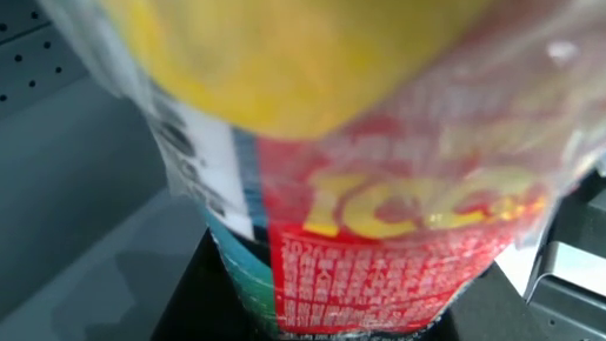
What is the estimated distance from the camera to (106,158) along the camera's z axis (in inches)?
10.27

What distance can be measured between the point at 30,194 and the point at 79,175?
0.03m

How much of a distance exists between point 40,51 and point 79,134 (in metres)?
0.06

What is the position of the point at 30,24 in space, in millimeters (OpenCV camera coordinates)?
(-176, -95, 246)

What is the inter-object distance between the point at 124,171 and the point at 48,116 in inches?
2.82

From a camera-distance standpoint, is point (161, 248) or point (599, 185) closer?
point (161, 248)

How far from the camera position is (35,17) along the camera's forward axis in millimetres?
249

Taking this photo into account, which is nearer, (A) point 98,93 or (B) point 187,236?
(B) point 187,236

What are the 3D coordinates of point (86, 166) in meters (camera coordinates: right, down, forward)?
(-0.144, -0.003, 0.253)

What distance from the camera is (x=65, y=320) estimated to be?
0.634 ft

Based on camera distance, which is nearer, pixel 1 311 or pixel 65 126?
pixel 1 311

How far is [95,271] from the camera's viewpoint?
0.697 feet

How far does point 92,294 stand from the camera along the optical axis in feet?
0.67

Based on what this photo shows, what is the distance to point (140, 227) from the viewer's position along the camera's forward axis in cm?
23.5

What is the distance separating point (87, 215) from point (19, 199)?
4.2cm

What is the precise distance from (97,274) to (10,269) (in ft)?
0.15

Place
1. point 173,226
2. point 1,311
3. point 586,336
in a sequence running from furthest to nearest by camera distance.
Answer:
1. point 586,336
2. point 173,226
3. point 1,311

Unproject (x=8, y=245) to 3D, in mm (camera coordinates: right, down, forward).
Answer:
(-165, 42, 211)

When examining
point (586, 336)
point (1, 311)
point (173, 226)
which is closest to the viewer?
point (1, 311)

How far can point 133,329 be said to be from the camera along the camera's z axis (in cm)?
19.7

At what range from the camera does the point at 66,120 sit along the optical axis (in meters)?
0.27

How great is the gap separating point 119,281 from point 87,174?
0.08 meters

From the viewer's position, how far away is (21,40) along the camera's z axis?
0.803ft
